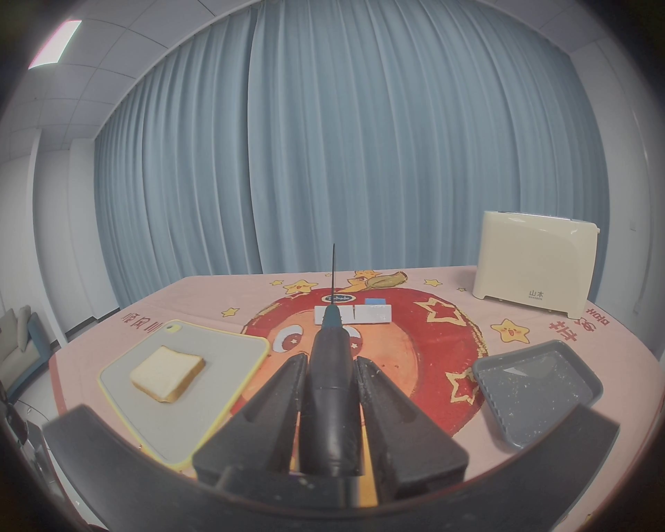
Input: Which is nearer to us in this shot, point (395, 237) or point (201, 268)?
Output: Point (395, 237).
Input: I want to know how far point (299, 177) is from the camera. Measure in inches. Say it as you would aloud.
Output: Thirty-six inches.
Input: what depth is point (473, 359) at
Measure in inches. Say it as you would aloud.
Output: Six inches.
Input: depth from camera for point (317, 373)
Measure in inches. Say it as you would aloud.
Output: Three inches.
Input: Taking 4 inches as the threshold, is point (205, 384) beyond it from the camera? Answer yes or no.
Output: Yes.
Input: What distance separates point (368, 317) from the camera? Measure in inches. Say it as you would aloud.
Output: Ten inches.
Input: What distance separates point (317, 373) from point (299, 177)? Measure in inches. Say it as you would aloud.
Output: Forty inches.
Input: I'd like to know the distance between point (201, 268) and point (395, 237). Measure in inches. Say it as you would aloud.
Output: Fifty-four inches.
